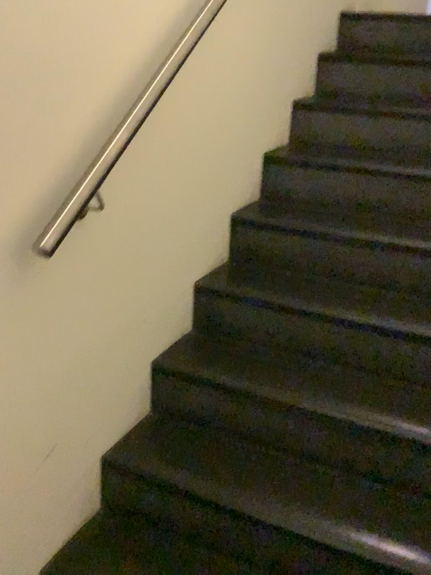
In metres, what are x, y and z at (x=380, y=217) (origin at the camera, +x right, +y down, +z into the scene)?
(0.54, -0.23, 2.21)

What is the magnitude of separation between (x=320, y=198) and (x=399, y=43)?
0.94 metres

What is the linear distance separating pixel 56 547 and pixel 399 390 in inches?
39.0

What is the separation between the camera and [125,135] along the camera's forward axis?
1540 mm

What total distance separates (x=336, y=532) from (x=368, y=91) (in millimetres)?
1755

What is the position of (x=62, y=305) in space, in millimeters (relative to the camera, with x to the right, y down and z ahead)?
(-340, 40, 1475)

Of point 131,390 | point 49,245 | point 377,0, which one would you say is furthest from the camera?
point 377,0

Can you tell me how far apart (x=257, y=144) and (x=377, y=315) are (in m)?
0.77

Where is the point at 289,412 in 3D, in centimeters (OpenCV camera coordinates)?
(20, 35, 186)

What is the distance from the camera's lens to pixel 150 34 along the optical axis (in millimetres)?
1582

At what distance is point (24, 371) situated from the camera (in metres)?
1.40

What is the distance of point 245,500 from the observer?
1672 mm

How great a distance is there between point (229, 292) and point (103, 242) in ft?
2.11

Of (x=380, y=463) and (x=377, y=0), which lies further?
(x=377, y=0)

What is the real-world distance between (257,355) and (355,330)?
297 mm

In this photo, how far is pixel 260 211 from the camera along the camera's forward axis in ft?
7.79

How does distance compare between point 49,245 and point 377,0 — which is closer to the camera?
point 49,245

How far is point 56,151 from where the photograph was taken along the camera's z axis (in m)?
1.35

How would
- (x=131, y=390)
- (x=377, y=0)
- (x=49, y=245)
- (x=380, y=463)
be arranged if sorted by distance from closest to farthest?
(x=49, y=245) → (x=380, y=463) → (x=131, y=390) → (x=377, y=0)

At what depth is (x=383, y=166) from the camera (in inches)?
93.7

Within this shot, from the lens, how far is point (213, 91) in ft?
6.40

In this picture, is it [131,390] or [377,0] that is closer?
[131,390]

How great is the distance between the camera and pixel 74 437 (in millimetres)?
1644
